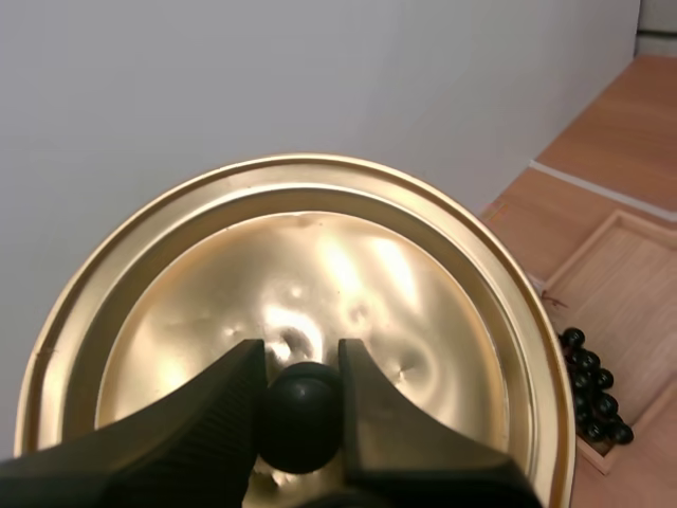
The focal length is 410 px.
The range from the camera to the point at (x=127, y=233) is 14 cm.
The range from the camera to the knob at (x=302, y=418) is 11 cm.
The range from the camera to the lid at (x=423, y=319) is 14 cm.
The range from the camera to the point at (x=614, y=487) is 39 cm.
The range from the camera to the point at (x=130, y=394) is 14 cm.
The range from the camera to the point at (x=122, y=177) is 30 cm.
